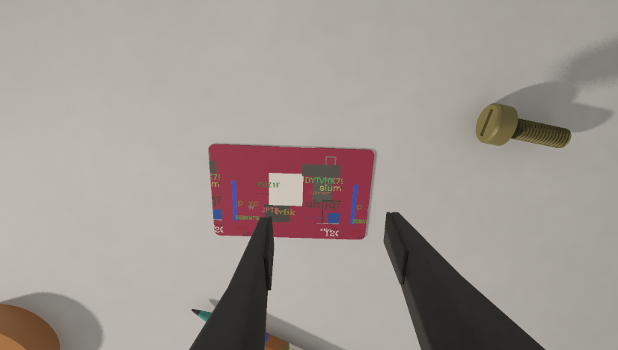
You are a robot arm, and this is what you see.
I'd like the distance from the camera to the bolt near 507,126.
Approximately 5.9 inches
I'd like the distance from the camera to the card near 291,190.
Approximately 7.1 inches
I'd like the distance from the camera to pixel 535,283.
Approximately 8.0 inches
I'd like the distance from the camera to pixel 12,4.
Approximately 5.8 inches
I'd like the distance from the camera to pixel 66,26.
Approximately 5.9 inches
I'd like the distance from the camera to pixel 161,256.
Approximately 7.7 inches
